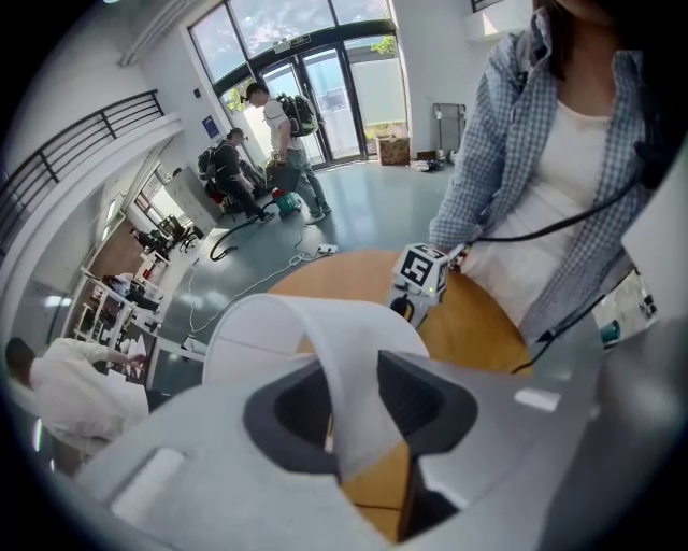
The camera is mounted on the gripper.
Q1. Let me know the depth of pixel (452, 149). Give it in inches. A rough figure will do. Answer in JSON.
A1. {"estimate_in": 86}

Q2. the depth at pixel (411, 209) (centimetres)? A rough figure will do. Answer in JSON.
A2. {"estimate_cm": 171}

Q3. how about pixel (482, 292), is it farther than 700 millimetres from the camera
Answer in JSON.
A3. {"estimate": false}

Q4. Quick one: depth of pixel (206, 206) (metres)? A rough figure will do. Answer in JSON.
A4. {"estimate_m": 2.87}

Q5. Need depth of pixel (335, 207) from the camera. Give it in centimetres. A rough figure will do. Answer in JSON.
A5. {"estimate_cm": 207}

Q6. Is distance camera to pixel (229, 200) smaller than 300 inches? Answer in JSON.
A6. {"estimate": true}

